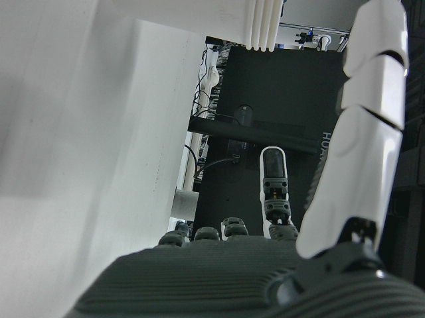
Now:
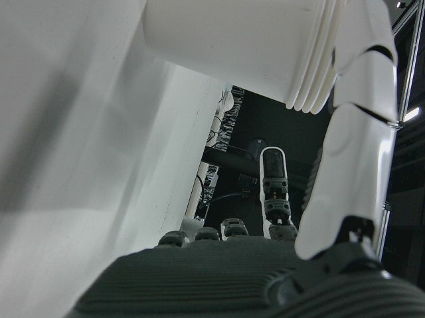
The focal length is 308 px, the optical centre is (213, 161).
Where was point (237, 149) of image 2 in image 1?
[224, 116]
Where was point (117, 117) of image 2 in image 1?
[95, 70]
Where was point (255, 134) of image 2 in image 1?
[241, 100]
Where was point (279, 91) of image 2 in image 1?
[235, 32]
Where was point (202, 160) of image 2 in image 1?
[189, 130]
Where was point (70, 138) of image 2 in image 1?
[54, 82]
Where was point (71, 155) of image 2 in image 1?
[57, 98]
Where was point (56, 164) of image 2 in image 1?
[44, 104]
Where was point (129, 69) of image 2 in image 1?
[100, 24]
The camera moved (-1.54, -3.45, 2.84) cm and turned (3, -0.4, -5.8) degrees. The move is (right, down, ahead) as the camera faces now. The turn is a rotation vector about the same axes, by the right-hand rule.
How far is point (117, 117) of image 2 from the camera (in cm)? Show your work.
In image 1: (95, 70)
Lens distortion: small
Corrected for the turn = (95, 70) rotated by (-3, 0.4, 5.8) degrees = (108, 76)
Shift in y = 76 − 117 = -41 px
Pixels from centre = 76 − 161 = -85 px
Depth = (focal length × move down − pixels from centre × move ahead) / shift = (308 × (-3.45) − (-85) × 2.84) / (-41) = (-1062.6 − (-241.4)) / (-41) = -821.2 / (-41) = 20.0 cm
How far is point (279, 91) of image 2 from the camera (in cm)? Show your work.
In image 1: (235, 32)
Lens distortion: small
Corrected for the turn = (235, 32) rotated by (-3, 0.4, 5.8) degrees = (249, 53)
Shift in y = 53 − 91 = -38 px
Pixels from centre = 53 − 161 = -108 px
Depth = (focal length × move down − pixels from centre × move ahead) / shift = (308 × (-3.45) − (-108) × 2.84) / (-38) = (-1062.6 − (-306.72)) / (-38) = -755.88 / (-38) = 19.9 cm
